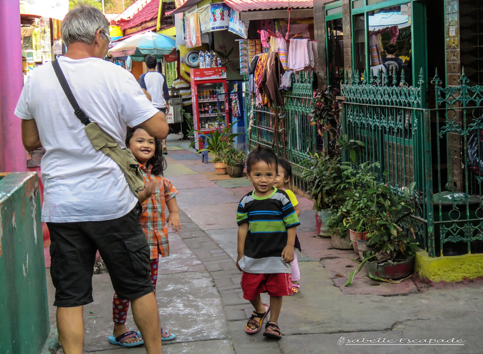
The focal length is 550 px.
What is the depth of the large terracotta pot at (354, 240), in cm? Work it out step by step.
Edges: (357, 231), (357, 254)
Real size ≈ 21.3 cm
Apparent size = 254 − 231 = 23 px
Distance = focal length × real size / apparent size = 550 × 21.3 / 23 = 509.3 cm
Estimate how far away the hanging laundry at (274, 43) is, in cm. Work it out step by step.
Edges: (272, 36), (270, 52)
Real size ≈ 29.3 cm
Apparent size = √((272 − 270)² + (52 − 36)²) = 16 px
Distance = focal length × real size / apparent size = 550 × 29.3 / 16 = 1007.2 cm
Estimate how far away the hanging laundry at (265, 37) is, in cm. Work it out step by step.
Edges: (264, 29), (265, 47)
Real size ≈ 32.5 cm
Apparent size = √((265 − 264)² + (47 − 29)²) = 18 px
Distance = focal length × real size / apparent size = 550 × 32.5 / 18 = 993.1 cm
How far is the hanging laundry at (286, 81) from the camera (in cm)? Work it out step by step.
Edges: (288, 70), (285, 90)
Real size ≈ 29.8 cm
Apparent size = √((288 − 285)² + (90 − 70)²) = 20 px
Distance = focal length × real size / apparent size = 550 × 29.8 / 20 = 819.5 cm
